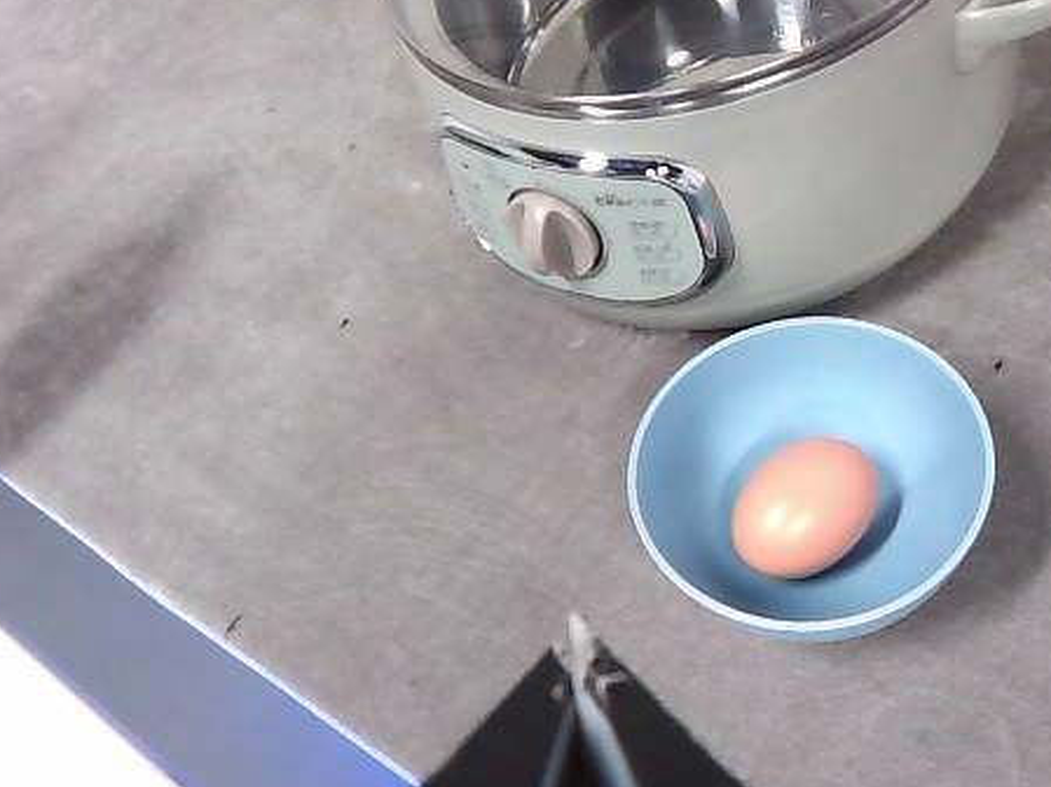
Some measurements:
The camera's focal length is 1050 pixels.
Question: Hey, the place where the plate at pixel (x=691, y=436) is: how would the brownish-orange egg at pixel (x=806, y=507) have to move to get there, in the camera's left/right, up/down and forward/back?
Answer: Left: 37 mm, up: 25 mm, forward: 28 mm.

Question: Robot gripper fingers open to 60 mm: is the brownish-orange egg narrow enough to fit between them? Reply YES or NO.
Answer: YES.

